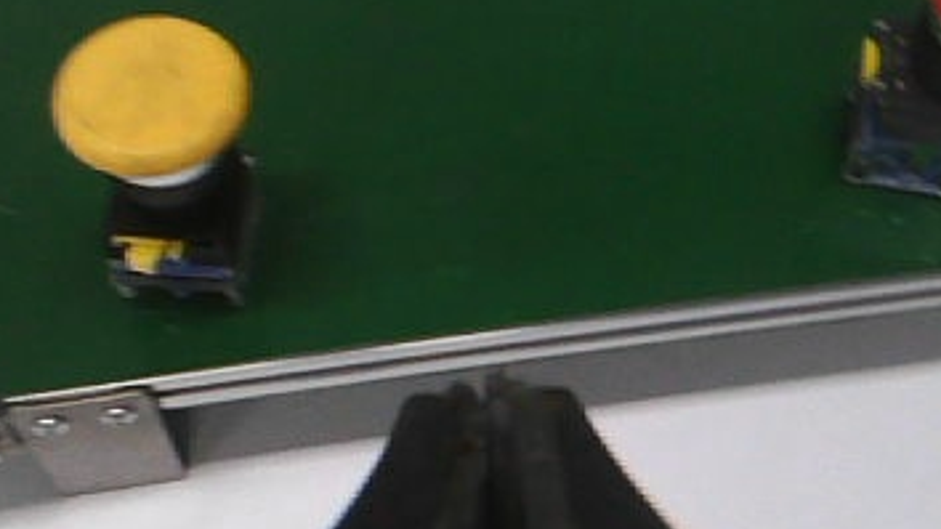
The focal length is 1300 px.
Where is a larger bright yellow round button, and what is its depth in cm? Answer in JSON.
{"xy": [150, 94], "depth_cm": 28.1}
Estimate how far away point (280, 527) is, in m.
0.363
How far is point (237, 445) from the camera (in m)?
0.374
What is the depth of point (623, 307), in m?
0.325
